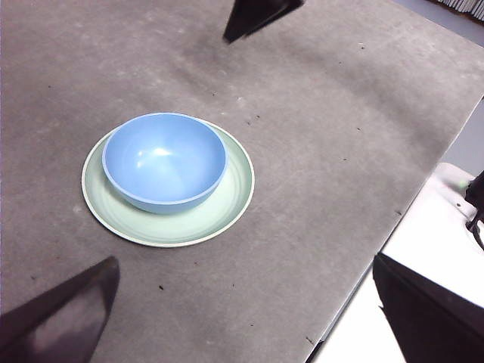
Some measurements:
range to the plate at (231, 192) from gripper tips	31 cm
fingertips to the bowl at (163, 162) along approach axis	32 cm
side shift to align with the bowl at (163, 162)	left: 11 cm
